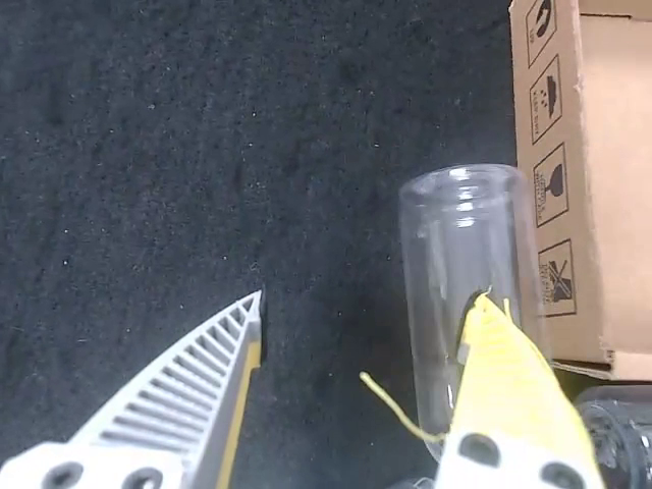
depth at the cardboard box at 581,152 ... 13.8 centimetres
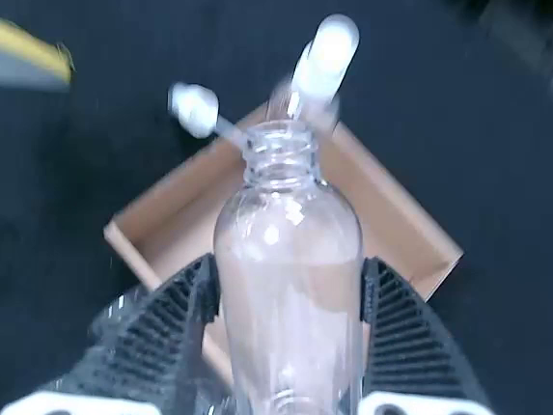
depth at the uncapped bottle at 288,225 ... 12.0 centimetres
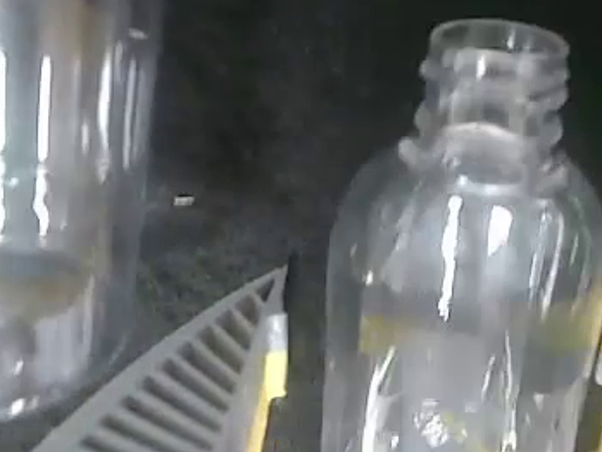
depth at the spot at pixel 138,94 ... 13.3 centimetres
